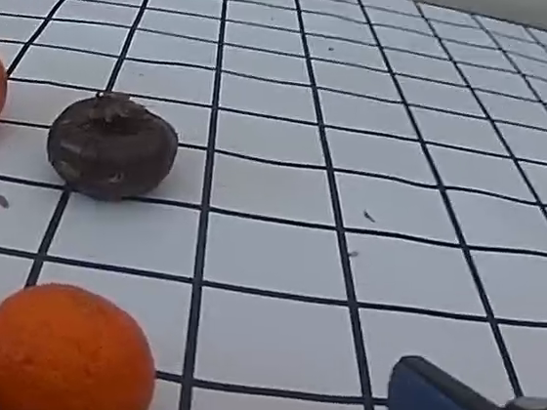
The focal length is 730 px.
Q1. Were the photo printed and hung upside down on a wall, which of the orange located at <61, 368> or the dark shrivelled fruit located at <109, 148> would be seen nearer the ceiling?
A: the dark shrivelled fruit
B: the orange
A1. B

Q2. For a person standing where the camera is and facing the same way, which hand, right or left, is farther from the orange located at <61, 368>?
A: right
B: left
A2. A

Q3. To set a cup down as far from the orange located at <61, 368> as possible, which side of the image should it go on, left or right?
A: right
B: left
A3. A

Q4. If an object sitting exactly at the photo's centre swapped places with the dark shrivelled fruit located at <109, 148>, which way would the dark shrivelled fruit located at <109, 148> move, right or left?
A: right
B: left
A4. A

